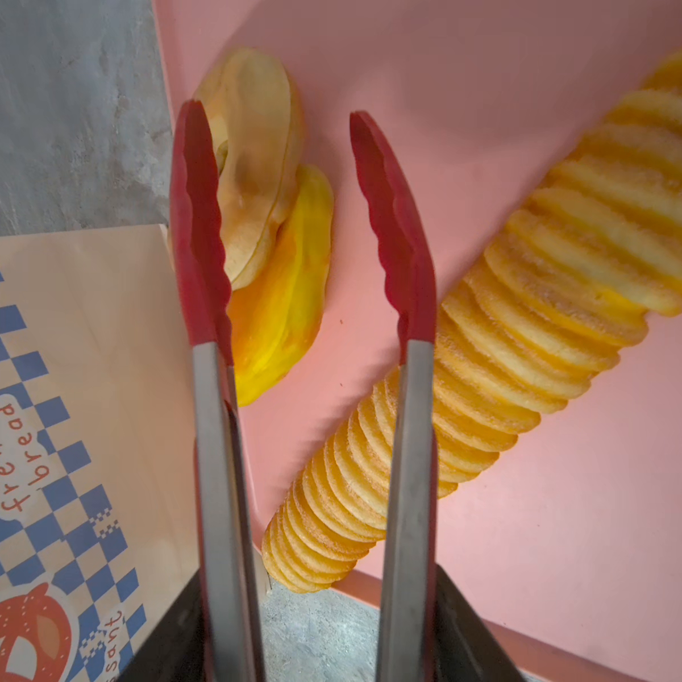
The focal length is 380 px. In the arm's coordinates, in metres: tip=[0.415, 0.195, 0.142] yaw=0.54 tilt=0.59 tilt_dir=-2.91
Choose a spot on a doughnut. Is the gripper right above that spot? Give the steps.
Doughnut: at (259, 149)
Going straight down, the gripper lands at: (322, 581)
Offset right in the picture ≈ -0.070 m
Offset up in the picture ≈ 0.107 m
Picture right, in the arm's axes = (cos(yaw), sin(yaw)) = (cos(0.54), sin(0.54)) = (0.858, 0.514)
Picture up, in the arm's axes = (-sin(yaw), cos(yaw)) = (-0.514, 0.858)
Move = offset right × picture right + offset up × picture up = -0.070 × (0.858, 0.514) + 0.107 × (-0.514, 0.858) = (-0.115, 0.056) m
New position = tip + move = (0.415, 0.195) + (-0.115, 0.056) = (0.300, 0.251) m
Distance to move = √((-0.115)² + 0.056²) = 0.128 m
Lined up (within 0.02 m)? 0.128 ≥ 0.02, so no
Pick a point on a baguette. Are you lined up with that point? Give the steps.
Baguette: at (560, 331)
Going straight down, the gripper lands at: (322, 581)
Offset right in the picture ≈ 0.040 m
Offset up in the picture ≈ 0.048 m
Picture right, in the arm's axes = (cos(yaw), sin(yaw)) = (cos(0.54), sin(0.54)) = (0.858, 0.514)
Picture up, in the arm's axes = (-sin(yaw), cos(yaw)) = (-0.514, 0.858)
Move = offset right × picture right + offset up × picture up = 0.040 × (0.858, 0.514) + 0.048 × (-0.514, 0.858) = (0.010, 0.062) m
New position = tip + move = (0.415, 0.195) + (0.010, 0.062) = (0.425, 0.257) m
Distance to move = √(0.010² + 0.062²) = 0.063 m
Lined up (within 0.02 m)? 0.063 ≥ 0.02, so no
